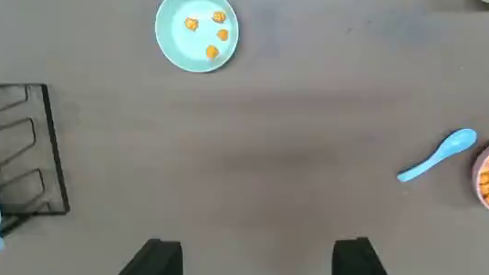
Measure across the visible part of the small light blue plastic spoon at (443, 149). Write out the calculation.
Physical span ≈ 15.2 cm
Edge pixels: (397, 175), (476, 131)
Span in pixels = √((476 - 397)² + (175 - 131)²) = 90 px
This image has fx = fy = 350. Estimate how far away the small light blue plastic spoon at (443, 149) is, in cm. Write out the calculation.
Distance from the camera = focal length · physical span / span in pixels = 350 · 15.2 / 90 = 59.1 cm
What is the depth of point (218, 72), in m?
0.569
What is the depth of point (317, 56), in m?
0.570
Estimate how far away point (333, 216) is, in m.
0.648
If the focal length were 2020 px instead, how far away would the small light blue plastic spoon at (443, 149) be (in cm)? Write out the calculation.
Distance from the camera = focal length · physical span / span in pixels = 2020 · 15.2 / 90 = 341.2 cm
